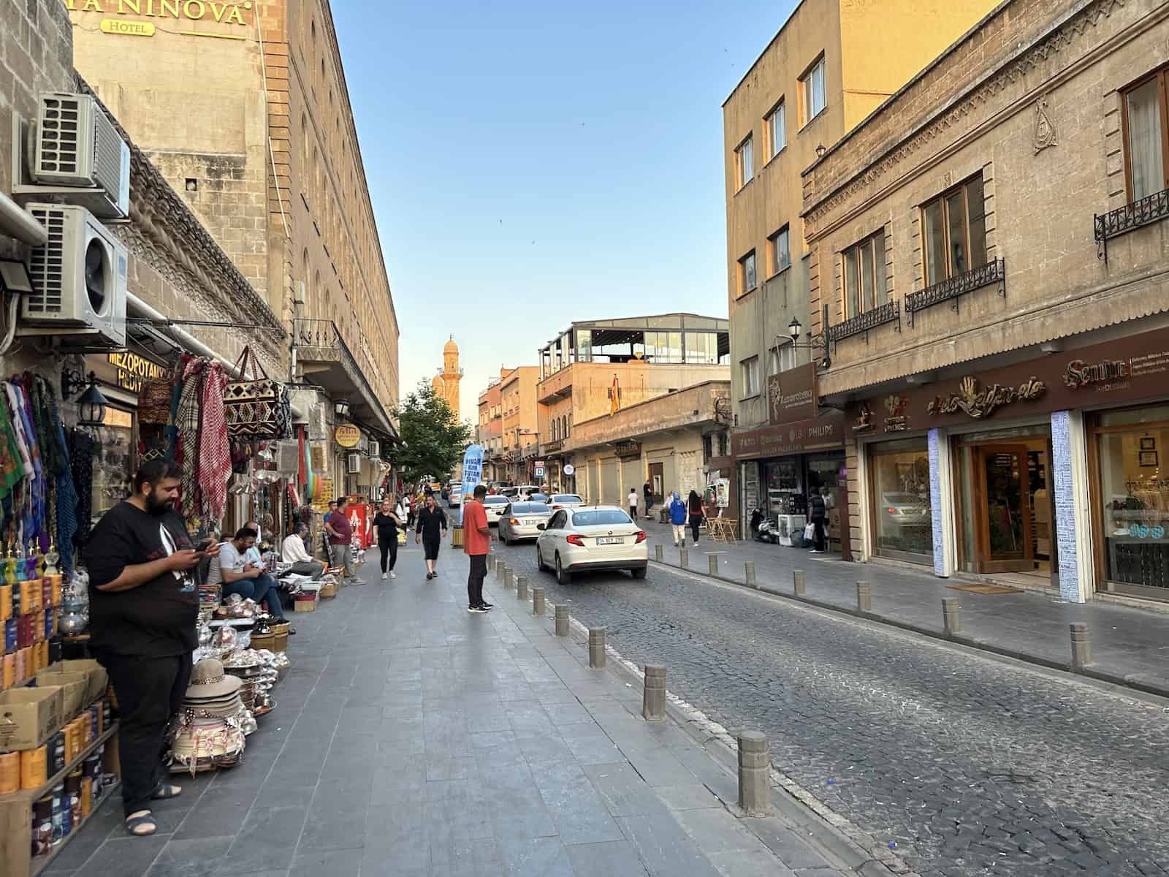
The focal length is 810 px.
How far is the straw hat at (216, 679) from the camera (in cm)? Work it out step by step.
Opposite edges: (189, 684), (242, 684)
True span ≈ 34.6 cm
Apparent span = 242 − 189 = 53 px
Distance = focal length × true span / apparent span = 810 × 34.6 / 53 = 528.8 cm
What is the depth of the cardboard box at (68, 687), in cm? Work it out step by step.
Opposite edges: (61, 661), (61, 723)
True span ≈ 34.5 cm
Apparent span = 723 − 661 = 62 px
Distance = focal length × true span / apparent span = 810 × 34.5 / 62 = 450.7 cm
